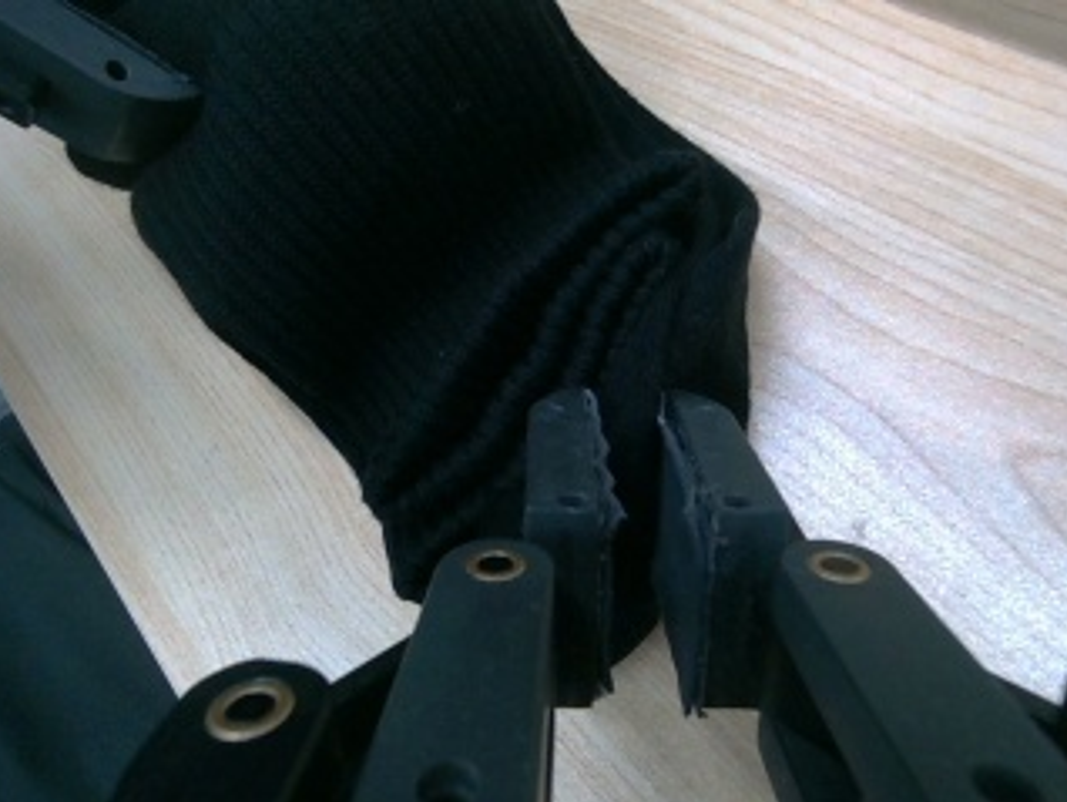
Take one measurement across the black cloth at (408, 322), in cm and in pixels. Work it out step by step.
Actual size ≈ 8.3 cm
Opposite edges: (209, 322), (743, 322)
Size in the image = 743 - 209 = 534 px
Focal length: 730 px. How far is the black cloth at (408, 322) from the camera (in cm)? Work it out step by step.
Depth = focal length * actual size / size in the image = 730 * 8.3 / 534 = 11.3 cm
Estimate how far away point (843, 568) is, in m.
0.063
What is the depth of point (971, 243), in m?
0.126
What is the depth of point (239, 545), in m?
0.153
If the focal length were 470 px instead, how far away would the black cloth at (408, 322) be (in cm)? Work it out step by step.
Depth = focal length * actual size / size in the image = 470 * 8.3 / 534 = 7.3 cm
